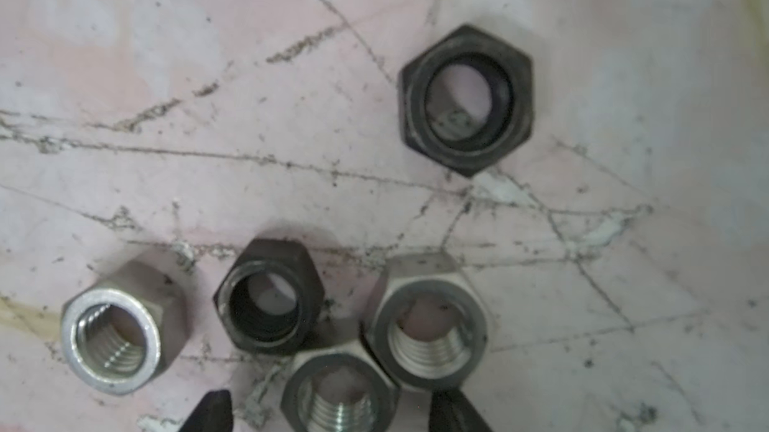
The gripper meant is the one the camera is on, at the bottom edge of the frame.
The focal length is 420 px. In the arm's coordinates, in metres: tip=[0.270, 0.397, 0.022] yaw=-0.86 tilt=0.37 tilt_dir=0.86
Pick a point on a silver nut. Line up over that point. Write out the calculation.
Silver nut: at (339, 405)
Going straight down, the gripper lands at: (329, 415)
Error right in the image ≈ 0.002 m
Error up in the image ≈ 0.001 m
Image right, in the arm's axes = (cos(yaw), sin(yaw)) = (cos(-0.86), sin(-0.86)) = (0.652, -0.758)
Image up, in the arm's axes = (-sin(yaw), cos(yaw)) = (0.758, 0.652)
Move = error right · image right + error up · image up = 0.002 · (0.652, -0.758) + 0.001 · (0.758, 0.652) = (0.002, -0.001) m
New position = tip + move = (0.270, 0.397) + (0.002, -0.001) = (0.272, 0.396) m
Distance to move = √(0.002² + (-0.001)²) = 0.002 m
Lined up before the move (within 0.02 m)? 0.002 < 0.02, so yes
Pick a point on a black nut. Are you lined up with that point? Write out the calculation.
Black nut: at (268, 299)
Going straight down, the gripper lands at: (329, 415)
Error right in the image ≈ -0.015 m
Error up in the image ≈ 0.024 m
Image right, in the arm's axes = (cos(yaw), sin(yaw)) = (cos(-0.86), sin(-0.86)) = (0.652, -0.758)
Image up, in the arm's axes = (-sin(yaw), cos(yaw)) = (0.758, 0.652)
Move = error right · image right + error up · image up = -0.015 · (0.652, -0.758) + 0.024 · (0.758, 0.652) = (0.008, 0.027) m
New position = tip + move = (0.270, 0.397) + (0.008, 0.027) = (0.278, 0.424) m
Distance to move = √(0.008² + 0.027²) = 0.028 m
Lined up (within 0.02 m)? 0.028 ≥ 0.02, so no
